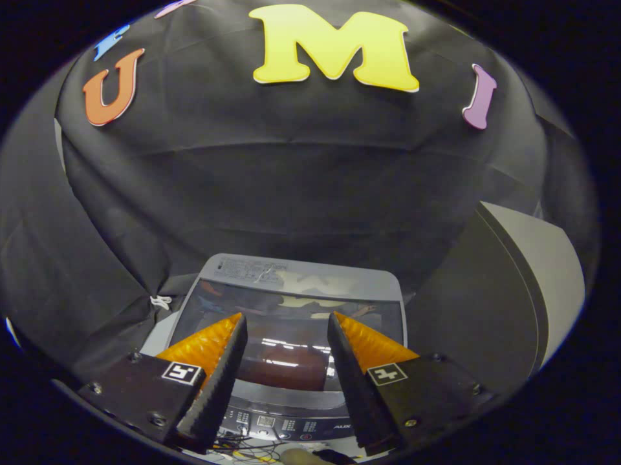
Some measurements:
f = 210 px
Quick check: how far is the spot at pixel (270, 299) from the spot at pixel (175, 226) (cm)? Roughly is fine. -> about 59cm
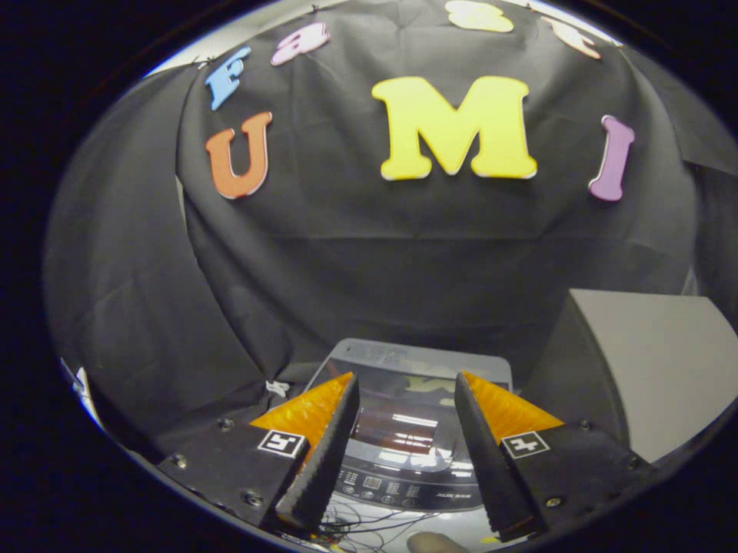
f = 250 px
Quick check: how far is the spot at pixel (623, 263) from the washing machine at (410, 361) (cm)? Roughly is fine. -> about 72cm
